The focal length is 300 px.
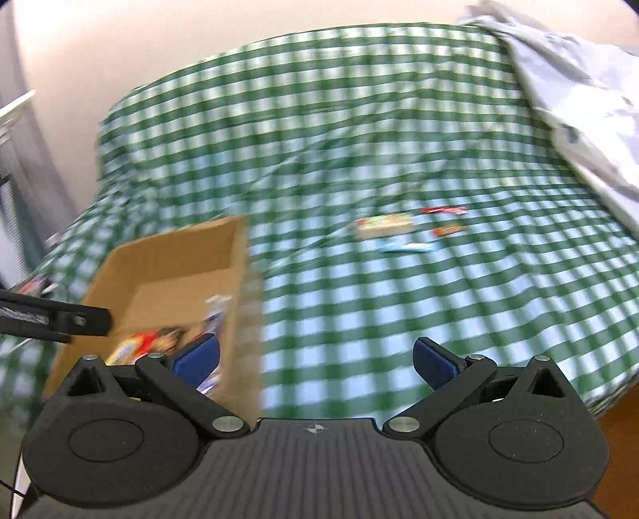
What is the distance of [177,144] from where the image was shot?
0.667m

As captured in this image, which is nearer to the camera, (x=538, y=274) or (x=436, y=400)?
(x=436, y=400)

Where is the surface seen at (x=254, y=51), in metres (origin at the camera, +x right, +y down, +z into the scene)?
(-0.153, -0.529, 0.583)

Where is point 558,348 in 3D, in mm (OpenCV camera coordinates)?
(337, 113, 304)

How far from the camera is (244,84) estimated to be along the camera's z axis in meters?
0.616

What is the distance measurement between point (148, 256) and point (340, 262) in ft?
1.227

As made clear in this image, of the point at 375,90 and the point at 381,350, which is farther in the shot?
the point at 375,90

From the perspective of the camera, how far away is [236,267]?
1.265 ft

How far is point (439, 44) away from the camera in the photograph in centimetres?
57.1

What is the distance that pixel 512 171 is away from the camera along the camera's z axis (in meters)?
0.665

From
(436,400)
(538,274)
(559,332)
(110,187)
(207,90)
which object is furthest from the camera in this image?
(110,187)

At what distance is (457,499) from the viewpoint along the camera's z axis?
0.034 m

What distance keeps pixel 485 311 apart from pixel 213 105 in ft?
2.403

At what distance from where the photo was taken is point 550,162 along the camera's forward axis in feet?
2.206

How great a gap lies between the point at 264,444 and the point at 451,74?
33.33 inches

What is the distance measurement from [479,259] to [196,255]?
0.520 metres

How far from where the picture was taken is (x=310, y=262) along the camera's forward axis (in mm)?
567

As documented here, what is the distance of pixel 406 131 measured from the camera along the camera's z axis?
0.642 m

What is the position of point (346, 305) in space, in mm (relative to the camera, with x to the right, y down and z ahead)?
(47, 60, 469)

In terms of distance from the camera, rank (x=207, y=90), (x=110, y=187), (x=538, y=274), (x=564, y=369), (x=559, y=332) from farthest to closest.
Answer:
1. (x=110, y=187)
2. (x=207, y=90)
3. (x=538, y=274)
4. (x=559, y=332)
5. (x=564, y=369)

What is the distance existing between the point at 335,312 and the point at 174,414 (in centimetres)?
41.4

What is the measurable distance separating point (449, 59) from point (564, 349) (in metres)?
0.716
